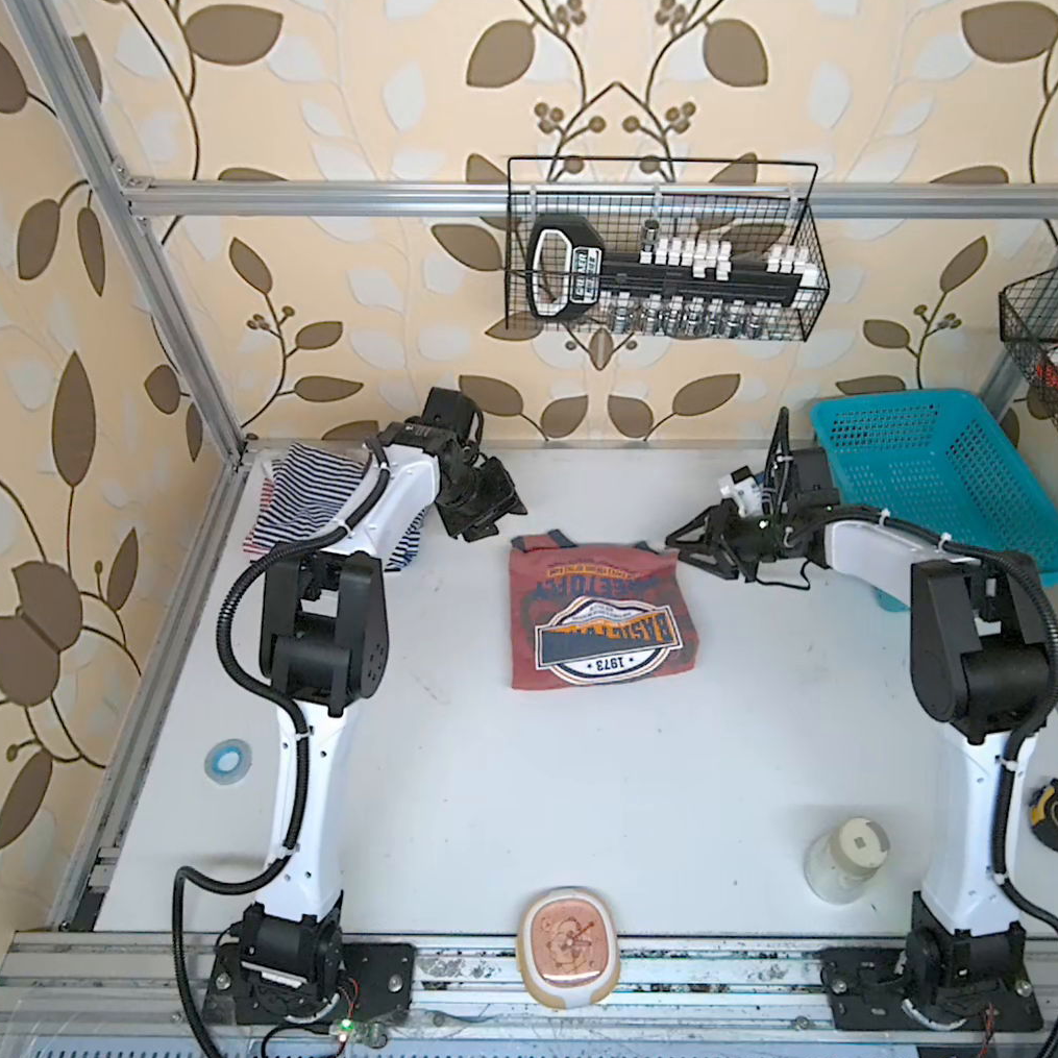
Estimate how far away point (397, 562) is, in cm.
103.7
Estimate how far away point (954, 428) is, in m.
1.163
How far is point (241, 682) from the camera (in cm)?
57.0
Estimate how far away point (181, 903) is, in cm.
76.8
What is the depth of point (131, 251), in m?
0.971
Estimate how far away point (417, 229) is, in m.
0.980
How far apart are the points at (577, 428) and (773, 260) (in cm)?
47.8
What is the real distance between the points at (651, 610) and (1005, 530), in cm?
52.9
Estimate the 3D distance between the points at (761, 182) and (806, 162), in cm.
5.4
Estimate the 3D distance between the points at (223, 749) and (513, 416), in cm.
63.5
